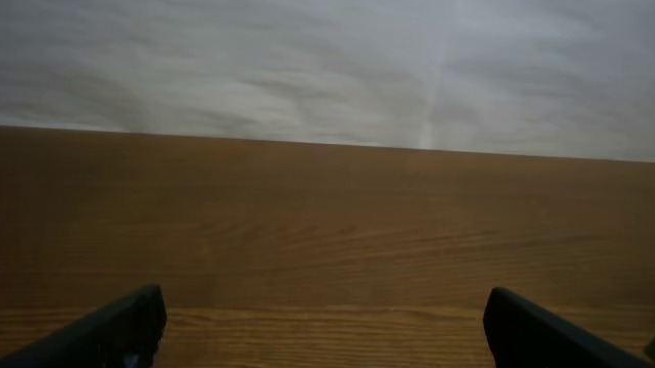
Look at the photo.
(1) Could you check if pixel column 239, row 101 is closer to the camera than 24 cm? (Y/N)
Solution: N.
(2) Could you figure out which of pixel column 358, row 182 and pixel column 443, row 102 is farther away? Answer in a sentence.
Solution: Measured from the camera, the farther of pixel column 358, row 182 and pixel column 443, row 102 is pixel column 443, row 102.
(3) how far away is pixel column 334, row 223 from the camera in this shot
In centimeters, please. No need to be exact. Answer in a sentence.
Solution: The distance between the lens and pixel column 334, row 223 is 42 cm.
(4) How far into the scene is pixel column 389, row 99, counting from the camera, in centimeters? No need to be exact. Answer in a sentence.
Solution: Looking through the camera, pixel column 389, row 99 is about 62 cm away.
